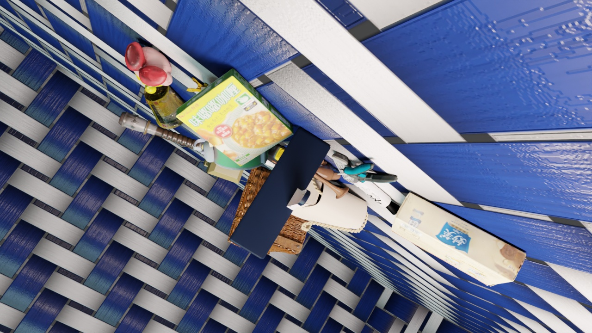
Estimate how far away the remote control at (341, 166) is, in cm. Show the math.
Edge pixels: (334, 150), (352, 184)
Real size across the view ≈ 7.5 cm
Apparent size = √((352 - 334)² + (184 - 150)²) = 38 px
Focal length ≈ 420 px
Distance from the camera = focal length · real size / apparent size = 420 · 7.5 / 38 = 82.9 cm
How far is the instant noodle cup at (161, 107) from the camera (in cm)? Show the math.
Edge pixels: (156, 87), (177, 127)
Real size across the view ≈ 12.0 cm
Apparent size = √((177 - 156)² + (127 - 87)²) = 45 px
Distance from the camera = focal length · real size / apparent size = 420 · 12.0 / 45 = 112.0 cm
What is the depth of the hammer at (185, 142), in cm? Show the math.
Edge pixels: (122, 112), (241, 176)
Real size across the view ≈ 35.3 cm
Apparent size = √((241 - 122)² + (176 - 112)²) = 135 px
Distance from the camera = focal length · real size / apparent size = 420 · 35.3 / 135 = 109.8 cm
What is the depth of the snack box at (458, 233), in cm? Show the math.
Edge pixels: (397, 211), (517, 274)
Real size across the view ≈ 24.3 cm
Apparent size = √((517 - 397)² + (274 - 211)²) = 136 px
Distance from the camera = focal length · real size / apparent size = 420 · 24.3 / 136 = 75.0 cm
